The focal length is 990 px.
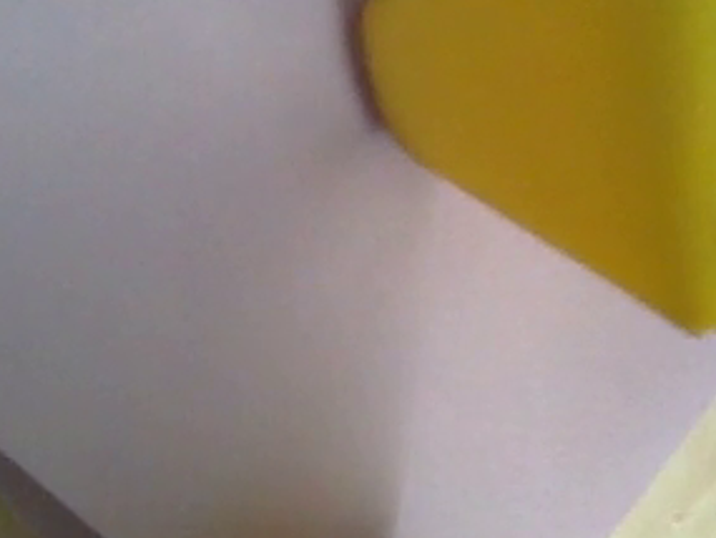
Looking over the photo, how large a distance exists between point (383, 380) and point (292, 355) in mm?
11

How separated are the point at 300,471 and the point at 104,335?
24 millimetres

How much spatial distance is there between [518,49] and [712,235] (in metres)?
0.019

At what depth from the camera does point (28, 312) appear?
0.077 m

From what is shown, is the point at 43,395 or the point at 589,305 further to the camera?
the point at 589,305

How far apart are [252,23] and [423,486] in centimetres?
4.9

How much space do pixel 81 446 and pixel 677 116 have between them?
0.170 feet

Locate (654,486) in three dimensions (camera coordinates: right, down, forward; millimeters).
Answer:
(39, 28, 127)

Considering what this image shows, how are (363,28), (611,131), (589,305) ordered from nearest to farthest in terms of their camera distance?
(611,131)
(363,28)
(589,305)

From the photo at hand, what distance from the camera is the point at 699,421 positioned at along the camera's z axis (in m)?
0.132

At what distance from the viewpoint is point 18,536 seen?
7.8 centimetres

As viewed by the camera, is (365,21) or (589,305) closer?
(365,21)

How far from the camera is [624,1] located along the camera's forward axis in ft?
0.203

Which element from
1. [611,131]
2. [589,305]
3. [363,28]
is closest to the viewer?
[611,131]

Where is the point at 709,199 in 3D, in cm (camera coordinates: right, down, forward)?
(2.4, -0.5, 6.5)

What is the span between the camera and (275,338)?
0.296ft

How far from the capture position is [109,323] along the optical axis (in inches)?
3.18

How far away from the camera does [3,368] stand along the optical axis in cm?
7.6

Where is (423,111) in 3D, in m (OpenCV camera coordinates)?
(0.006, -0.014, 0.087)

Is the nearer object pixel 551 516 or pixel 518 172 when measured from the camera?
pixel 518 172

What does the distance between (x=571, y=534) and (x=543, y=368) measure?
0.022 metres

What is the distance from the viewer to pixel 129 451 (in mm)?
83

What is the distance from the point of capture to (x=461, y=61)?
7.9cm
